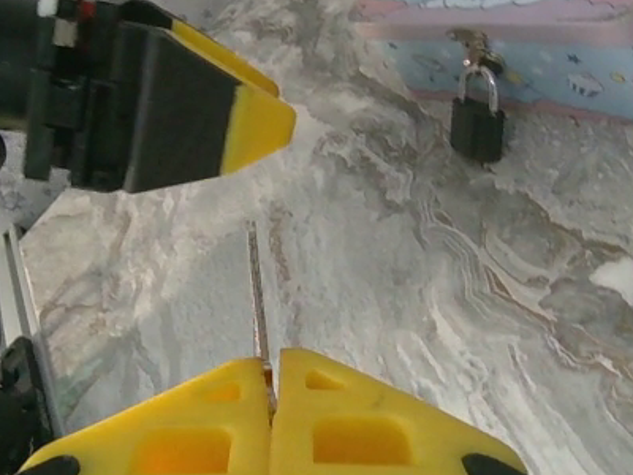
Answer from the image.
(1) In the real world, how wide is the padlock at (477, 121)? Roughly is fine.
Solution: The padlock at (477, 121) measures 28 mm across.
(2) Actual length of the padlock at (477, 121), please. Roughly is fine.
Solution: The physical length of the padlock at (477, 121) comes to roughly 51 mm.
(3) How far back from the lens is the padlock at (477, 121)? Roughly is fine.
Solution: The image puts the padlock at (477, 121) at a depth of 326 mm.
